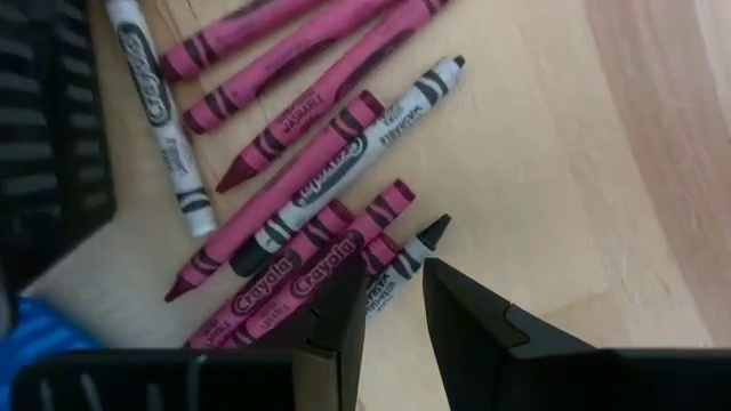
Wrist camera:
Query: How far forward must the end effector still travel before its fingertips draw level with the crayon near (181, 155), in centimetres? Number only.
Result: 1
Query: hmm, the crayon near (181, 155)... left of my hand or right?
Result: left
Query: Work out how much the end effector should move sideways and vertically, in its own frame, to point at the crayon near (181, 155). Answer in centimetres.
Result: left by 6, then up by 3
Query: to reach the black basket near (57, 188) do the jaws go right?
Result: No
